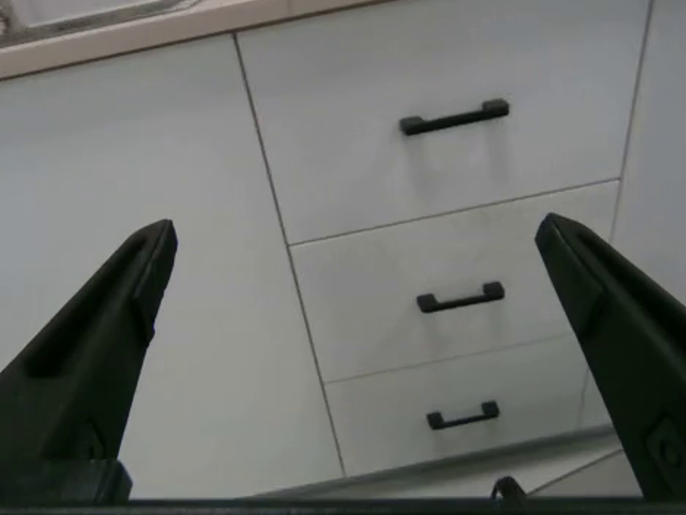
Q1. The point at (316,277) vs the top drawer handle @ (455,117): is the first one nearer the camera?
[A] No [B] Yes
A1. A

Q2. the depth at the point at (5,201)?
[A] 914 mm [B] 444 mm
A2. B

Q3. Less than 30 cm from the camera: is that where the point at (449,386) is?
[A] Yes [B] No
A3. B

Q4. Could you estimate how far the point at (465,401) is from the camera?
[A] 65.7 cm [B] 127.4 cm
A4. A

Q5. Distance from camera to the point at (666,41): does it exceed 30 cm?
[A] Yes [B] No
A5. A

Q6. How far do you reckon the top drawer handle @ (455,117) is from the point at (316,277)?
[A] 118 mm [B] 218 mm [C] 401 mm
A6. B

